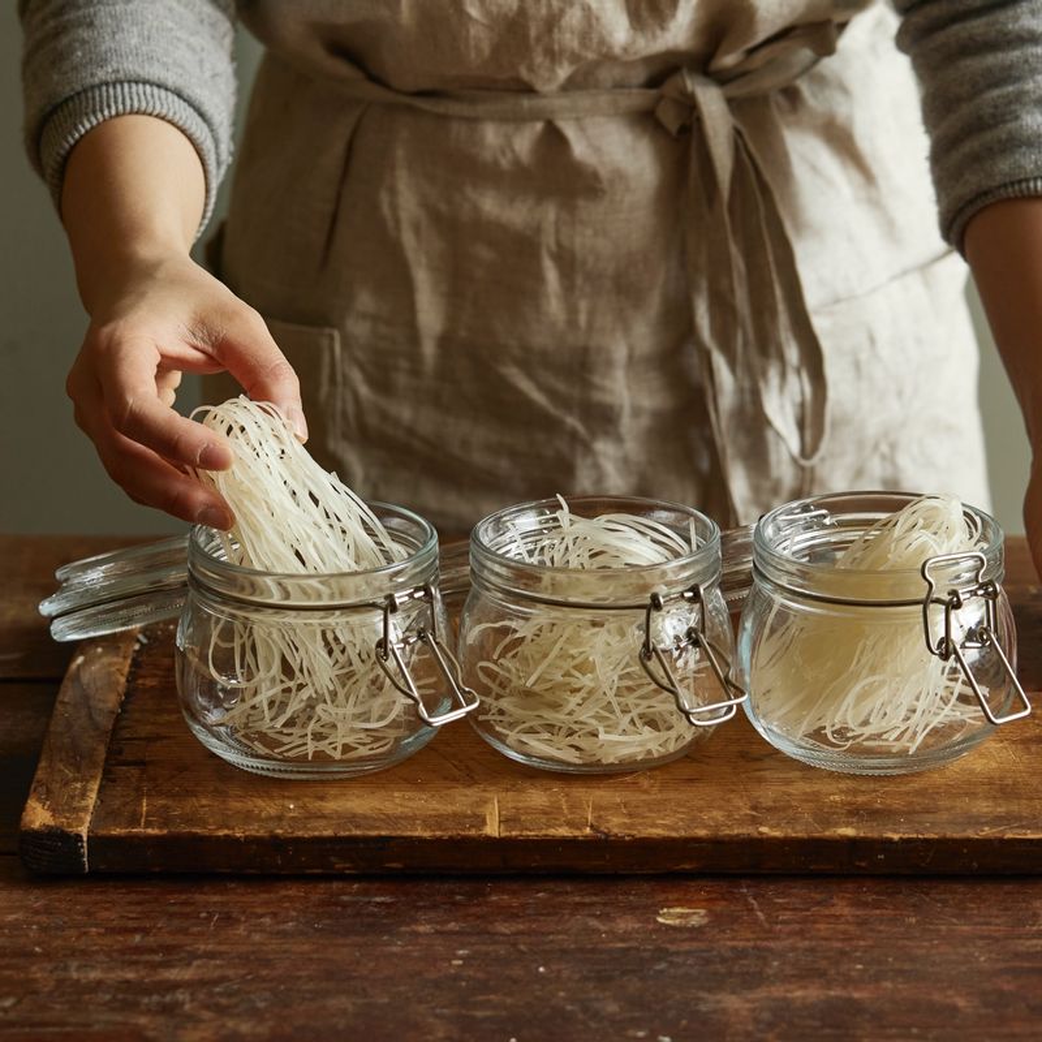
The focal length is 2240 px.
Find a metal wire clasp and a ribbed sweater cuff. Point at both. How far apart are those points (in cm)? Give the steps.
Metal wire clasp: at (972, 632), depth ≈ 85.8 cm
Ribbed sweater cuff: at (123, 106), depth ≈ 100.2 cm
Gap across the image ≈ 41.9 cm
Depth gap = 100.2 − 85.8 = 14.4 cm
Total distance = √(gap across the image² + depth gap²) = √(41.9² + 14.4²) = 44.3 cm
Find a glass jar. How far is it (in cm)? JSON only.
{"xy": [317, 659], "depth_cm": 84.2}
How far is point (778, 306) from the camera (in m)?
1.122
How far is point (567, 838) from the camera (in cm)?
81.1
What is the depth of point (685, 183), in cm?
111.3
